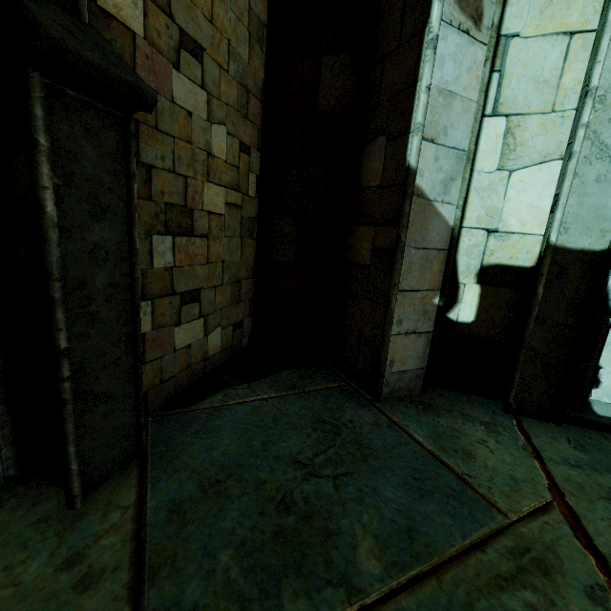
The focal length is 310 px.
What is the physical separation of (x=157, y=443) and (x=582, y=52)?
562 cm

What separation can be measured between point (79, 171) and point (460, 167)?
3499 millimetres

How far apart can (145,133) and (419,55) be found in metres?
2.70

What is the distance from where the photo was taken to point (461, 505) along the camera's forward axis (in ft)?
7.57

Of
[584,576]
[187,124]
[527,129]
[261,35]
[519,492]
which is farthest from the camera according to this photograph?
[261,35]

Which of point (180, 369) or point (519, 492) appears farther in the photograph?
point (180, 369)

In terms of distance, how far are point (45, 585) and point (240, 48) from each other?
483 centimetres

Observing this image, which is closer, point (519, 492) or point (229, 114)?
point (519, 492)

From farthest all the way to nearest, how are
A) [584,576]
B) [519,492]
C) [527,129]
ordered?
[527,129] > [519,492] > [584,576]

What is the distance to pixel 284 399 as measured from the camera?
11.6 ft

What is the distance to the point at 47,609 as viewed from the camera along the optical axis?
4.89ft

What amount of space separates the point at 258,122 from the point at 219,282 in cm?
223

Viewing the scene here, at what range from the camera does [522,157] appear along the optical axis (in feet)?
11.3

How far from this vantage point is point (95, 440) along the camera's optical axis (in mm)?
2098

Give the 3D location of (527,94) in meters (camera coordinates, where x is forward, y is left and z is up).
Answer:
(3.32, -2.42, 2.29)

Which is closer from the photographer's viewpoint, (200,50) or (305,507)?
(305,507)

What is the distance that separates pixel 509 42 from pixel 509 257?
2299mm

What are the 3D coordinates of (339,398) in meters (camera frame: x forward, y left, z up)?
(3.68, -0.41, -1.12)

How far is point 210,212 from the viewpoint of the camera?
345cm

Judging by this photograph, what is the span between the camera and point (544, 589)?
1.78 metres

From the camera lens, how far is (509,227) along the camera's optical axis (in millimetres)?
3604

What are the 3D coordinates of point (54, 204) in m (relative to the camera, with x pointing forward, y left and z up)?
(1.61, 1.32, 0.53)

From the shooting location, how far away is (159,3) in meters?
2.45
